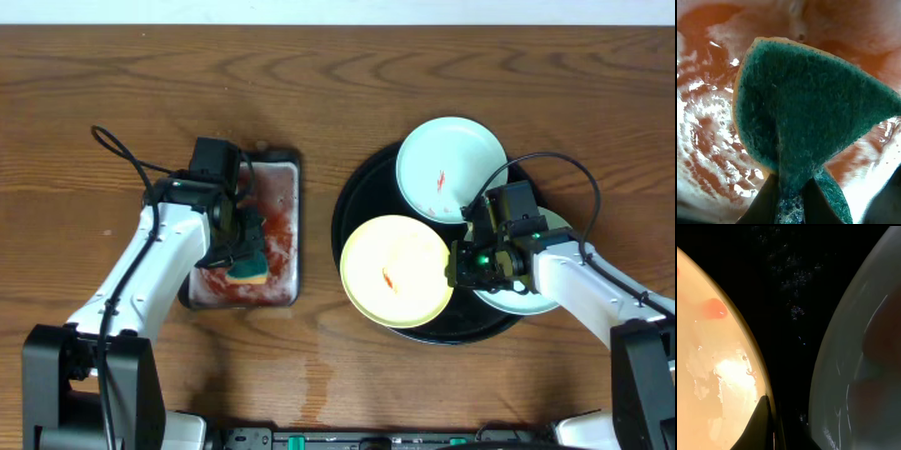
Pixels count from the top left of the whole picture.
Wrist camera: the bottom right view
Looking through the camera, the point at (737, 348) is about 10.5 centimetres away.
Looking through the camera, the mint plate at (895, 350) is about 9.1 centimetres away.
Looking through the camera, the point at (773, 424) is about 6.9 centimetres away.
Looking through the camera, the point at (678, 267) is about 9.9 centimetres away.
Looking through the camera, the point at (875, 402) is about 9.6 centimetres away.
